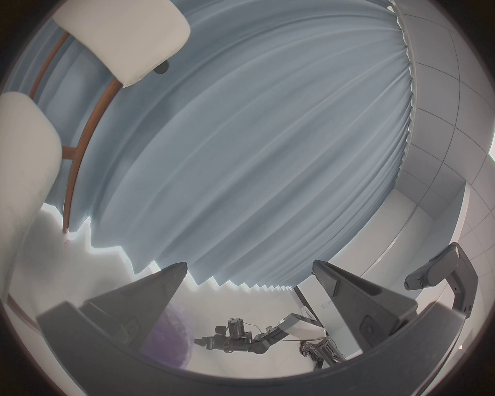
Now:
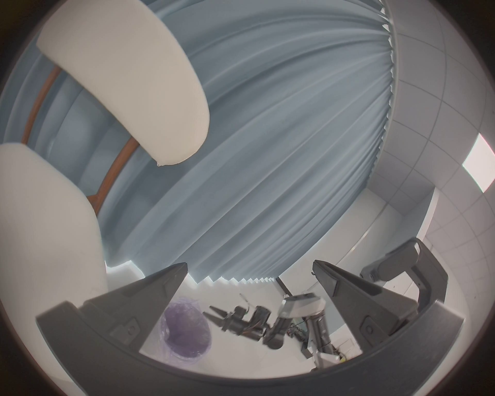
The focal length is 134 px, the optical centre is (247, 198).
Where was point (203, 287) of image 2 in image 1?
[206, 290]
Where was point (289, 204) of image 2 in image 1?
[314, 190]
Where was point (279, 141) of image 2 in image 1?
[296, 98]
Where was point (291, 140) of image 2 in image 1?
[310, 97]
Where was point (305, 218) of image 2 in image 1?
[332, 215]
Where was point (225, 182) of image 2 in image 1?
[228, 145]
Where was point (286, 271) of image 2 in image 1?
[306, 280]
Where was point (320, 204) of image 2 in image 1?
[349, 198]
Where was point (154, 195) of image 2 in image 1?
[135, 151]
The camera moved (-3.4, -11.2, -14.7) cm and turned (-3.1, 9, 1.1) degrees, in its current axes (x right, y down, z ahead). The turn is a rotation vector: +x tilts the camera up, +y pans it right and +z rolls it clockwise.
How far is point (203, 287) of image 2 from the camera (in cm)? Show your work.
In image 1: (206, 290)
Lens distortion: too large to triangulate
Depth by eye ~ 88.8 cm
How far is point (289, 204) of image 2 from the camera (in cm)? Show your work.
In image 1: (314, 190)
Lens distortion: small
Without the rotation = (314, 190) rotated by (3.1, -9, -1.1) degrees = (289, 182)
Parallax in y = 182 - 204 = -22 px
Pixels from centre = 182 - 198 = -16 px
Depth = (focal length * move down - pixels from centre * move ahead) / parallax = (134 * (-11.2) - (-16) * (-14.7)) / (-22) = (-1500.8 - 235.2) / (-22) = -1736 / (-22) = 78.9 cm
